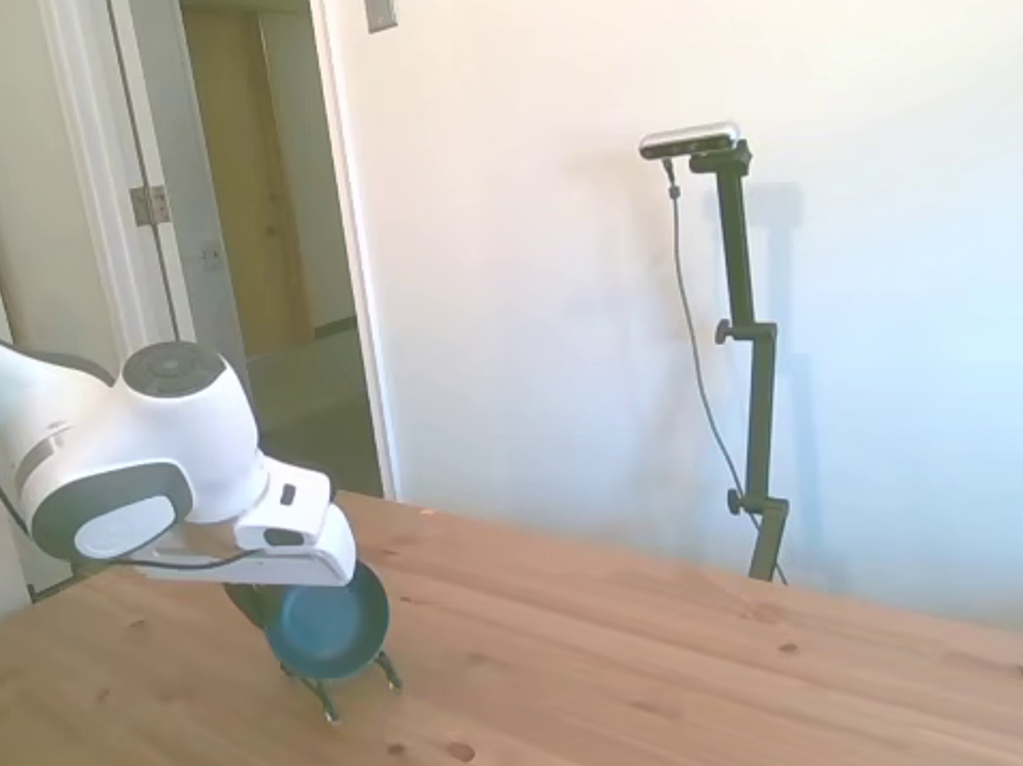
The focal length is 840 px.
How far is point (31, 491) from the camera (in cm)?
57.5
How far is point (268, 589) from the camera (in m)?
0.772
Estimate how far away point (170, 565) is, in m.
0.748
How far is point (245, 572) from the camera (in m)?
0.744
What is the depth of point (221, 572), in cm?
74.7
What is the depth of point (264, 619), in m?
0.809
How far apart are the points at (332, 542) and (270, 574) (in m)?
0.080
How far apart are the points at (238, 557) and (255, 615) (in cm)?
10.4
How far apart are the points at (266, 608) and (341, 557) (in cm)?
13.2
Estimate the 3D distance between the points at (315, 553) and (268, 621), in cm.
14.3
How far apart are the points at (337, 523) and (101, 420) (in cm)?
22.1
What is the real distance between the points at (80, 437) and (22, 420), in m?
0.068
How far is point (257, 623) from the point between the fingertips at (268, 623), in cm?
2.1
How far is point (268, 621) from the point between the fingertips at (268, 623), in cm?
2.6
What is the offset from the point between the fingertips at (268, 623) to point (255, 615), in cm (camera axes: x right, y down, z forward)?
-0.7, -1.7, -3.0
